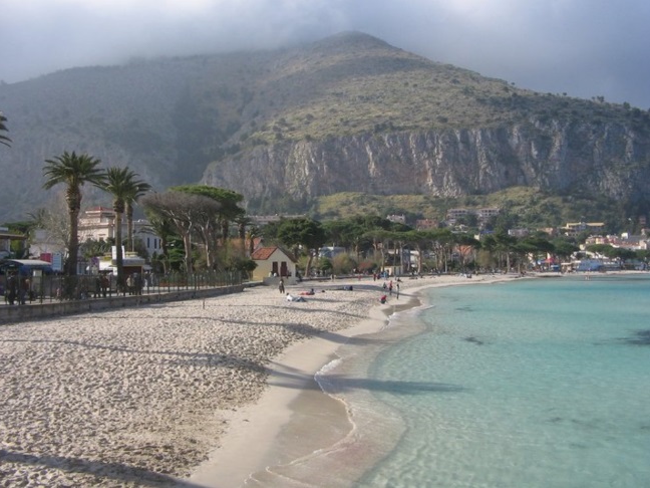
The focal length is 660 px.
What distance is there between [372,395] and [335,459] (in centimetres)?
483

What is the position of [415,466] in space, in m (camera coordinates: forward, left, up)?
(9.78, -1.35, -3.29)

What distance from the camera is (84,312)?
88.6ft

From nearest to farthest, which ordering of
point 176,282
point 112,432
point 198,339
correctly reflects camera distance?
point 112,432, point 198,339, point 176,282

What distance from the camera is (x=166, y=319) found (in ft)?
78.1

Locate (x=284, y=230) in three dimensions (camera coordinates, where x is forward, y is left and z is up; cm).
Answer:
(7494, 461, 153)

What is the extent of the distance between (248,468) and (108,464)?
1840mm

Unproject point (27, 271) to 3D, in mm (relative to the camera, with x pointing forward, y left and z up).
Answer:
(32187, 14510, -1348)

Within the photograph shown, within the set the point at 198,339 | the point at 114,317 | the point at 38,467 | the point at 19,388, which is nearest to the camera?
the point at 38,467

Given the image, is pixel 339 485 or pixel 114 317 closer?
pixel 339 485

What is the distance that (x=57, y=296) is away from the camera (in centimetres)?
2739

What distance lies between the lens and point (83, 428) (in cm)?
930

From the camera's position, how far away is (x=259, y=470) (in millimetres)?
8890

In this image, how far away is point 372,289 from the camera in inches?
2312

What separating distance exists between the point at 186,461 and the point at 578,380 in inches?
468

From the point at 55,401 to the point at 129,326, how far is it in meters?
10.5

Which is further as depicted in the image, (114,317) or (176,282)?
(176,282)

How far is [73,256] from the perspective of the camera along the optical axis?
31703 mm

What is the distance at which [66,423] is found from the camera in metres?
9.40

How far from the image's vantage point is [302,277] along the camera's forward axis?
7419 cm

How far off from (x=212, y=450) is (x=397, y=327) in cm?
2099

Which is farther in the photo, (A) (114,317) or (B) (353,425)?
(A) (114,317)

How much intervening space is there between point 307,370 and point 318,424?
18.4ft
